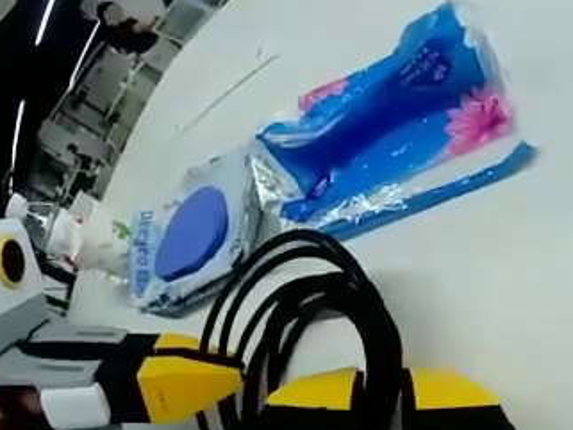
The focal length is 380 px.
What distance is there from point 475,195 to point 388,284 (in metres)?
0.05

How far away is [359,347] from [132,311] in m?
0.31

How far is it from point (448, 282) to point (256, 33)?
1.558 feet

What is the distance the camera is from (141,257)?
359mm

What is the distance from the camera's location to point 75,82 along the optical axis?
483.5 centimetres

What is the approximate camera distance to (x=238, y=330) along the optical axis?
213 millimetres

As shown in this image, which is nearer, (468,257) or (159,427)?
(468,257)

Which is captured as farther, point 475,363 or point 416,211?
point 416,211

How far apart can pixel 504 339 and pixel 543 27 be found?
0.481ft

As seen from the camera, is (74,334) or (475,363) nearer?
(475,363)

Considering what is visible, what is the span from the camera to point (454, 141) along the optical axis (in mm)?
145

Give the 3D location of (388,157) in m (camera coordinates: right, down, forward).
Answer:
(0.047, -0.027, 0.170)

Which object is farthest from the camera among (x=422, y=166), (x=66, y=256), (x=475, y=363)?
(x=66, y=256)

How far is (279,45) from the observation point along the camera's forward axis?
38.5cm

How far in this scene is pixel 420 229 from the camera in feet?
0.48

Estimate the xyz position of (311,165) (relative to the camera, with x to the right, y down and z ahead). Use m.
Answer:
(0.013, -0.026, 0.199)

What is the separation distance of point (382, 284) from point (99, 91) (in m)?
5.89

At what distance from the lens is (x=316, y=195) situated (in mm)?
197

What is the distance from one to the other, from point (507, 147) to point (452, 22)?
57mm

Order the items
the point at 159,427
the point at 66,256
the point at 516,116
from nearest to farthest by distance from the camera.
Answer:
the point at 516,116
the point at 159,427
the point at 66,256

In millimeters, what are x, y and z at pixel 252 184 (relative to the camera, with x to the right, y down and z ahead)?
(-21, -19, 233)

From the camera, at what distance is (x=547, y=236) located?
0.10 meters

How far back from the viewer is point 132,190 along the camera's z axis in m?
0.63
